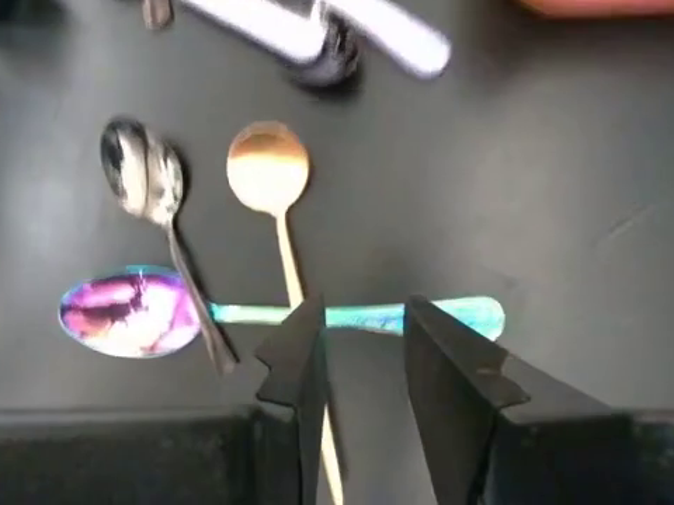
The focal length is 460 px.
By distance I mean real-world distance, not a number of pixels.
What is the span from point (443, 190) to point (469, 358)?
15.8 centimetres

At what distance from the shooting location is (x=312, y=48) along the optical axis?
223 mm

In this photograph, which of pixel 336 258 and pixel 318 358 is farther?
pixel 336 258

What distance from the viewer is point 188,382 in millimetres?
233

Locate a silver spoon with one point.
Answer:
(146, 174)

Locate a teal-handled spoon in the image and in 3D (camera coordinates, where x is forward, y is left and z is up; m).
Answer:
(354, 319), at (0.222, -0.008, -0.032)

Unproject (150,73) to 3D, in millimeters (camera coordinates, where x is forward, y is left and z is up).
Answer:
(250, 104, 100)

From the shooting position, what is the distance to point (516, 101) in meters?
0.221

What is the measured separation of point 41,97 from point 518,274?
0.281 meters

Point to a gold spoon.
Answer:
[270,167]

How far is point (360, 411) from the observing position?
0.221 metres

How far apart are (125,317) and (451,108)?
0.188 metres

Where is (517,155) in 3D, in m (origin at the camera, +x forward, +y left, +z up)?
(0.219, -0.085, 0.046)

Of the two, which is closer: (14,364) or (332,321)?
(332,321)

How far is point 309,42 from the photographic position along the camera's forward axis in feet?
0.732

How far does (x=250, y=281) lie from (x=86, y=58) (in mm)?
164

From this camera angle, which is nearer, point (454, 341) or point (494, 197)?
point (454, 341)

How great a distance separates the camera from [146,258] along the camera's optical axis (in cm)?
24.2

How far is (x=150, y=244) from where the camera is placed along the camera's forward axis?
0.243 metres

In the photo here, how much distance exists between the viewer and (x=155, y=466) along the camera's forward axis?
35 millimetres

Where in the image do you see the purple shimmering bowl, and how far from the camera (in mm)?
(132, 309), 216 mm
